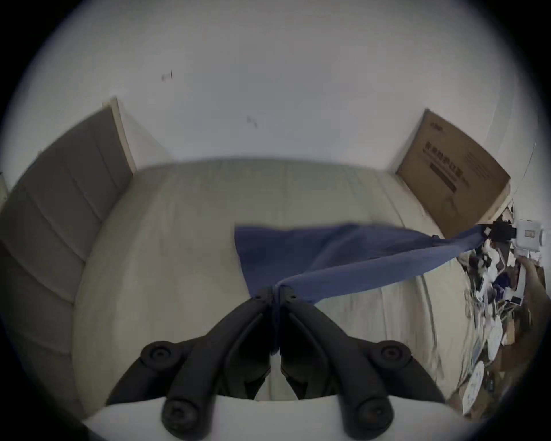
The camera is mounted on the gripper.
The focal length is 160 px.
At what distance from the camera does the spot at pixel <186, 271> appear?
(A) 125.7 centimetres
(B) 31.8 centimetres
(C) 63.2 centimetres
B
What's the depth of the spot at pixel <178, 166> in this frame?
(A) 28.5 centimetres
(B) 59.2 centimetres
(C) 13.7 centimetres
B
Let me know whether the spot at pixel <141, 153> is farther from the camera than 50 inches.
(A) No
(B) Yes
A
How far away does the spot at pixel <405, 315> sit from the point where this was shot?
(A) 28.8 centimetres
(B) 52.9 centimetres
A
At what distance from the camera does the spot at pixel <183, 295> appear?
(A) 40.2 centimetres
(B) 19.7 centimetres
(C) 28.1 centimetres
C
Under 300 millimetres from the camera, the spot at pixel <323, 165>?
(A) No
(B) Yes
A
